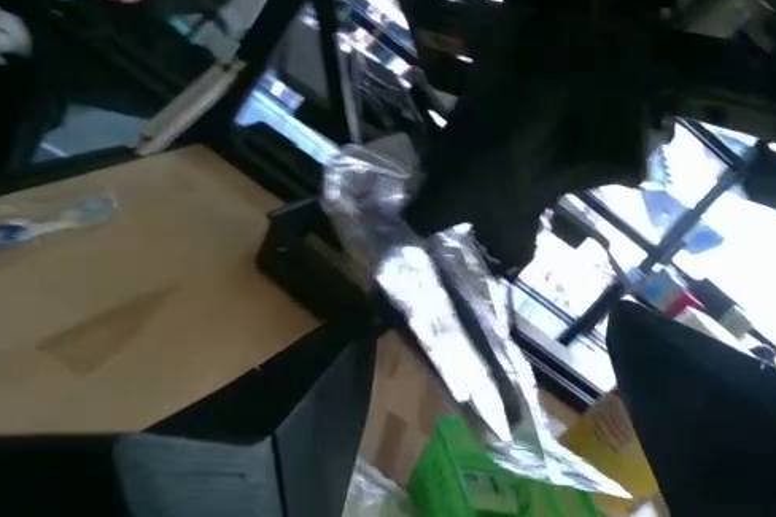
Say whether the arm needs to shift left or right to align with the toothbrush.
a: left b: right
a
How far must the jaws travel forward to reach the level of the toothbrush?
a: 200 mm b: 364 mm c: 110 mm d: 61 mm
a
